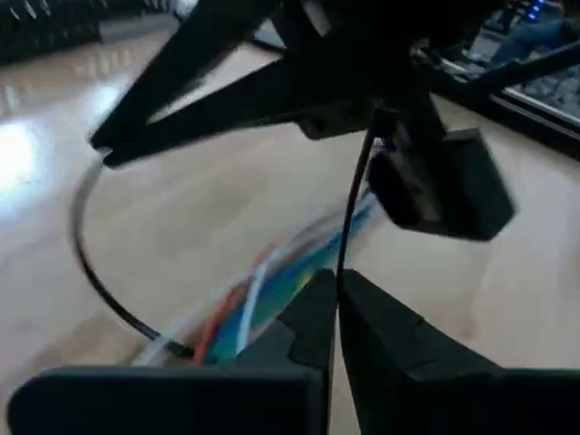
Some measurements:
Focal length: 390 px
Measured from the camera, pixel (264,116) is 0.112 metres away.
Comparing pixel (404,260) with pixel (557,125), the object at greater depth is pixel (557,125).
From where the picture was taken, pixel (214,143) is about 0.284 metres away.
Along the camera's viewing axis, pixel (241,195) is 0.246 metres out.
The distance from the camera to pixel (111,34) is 0.373 metres.
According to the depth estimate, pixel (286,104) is 0.112 metres from the camera.
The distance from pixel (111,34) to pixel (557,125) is 0.494 metres.
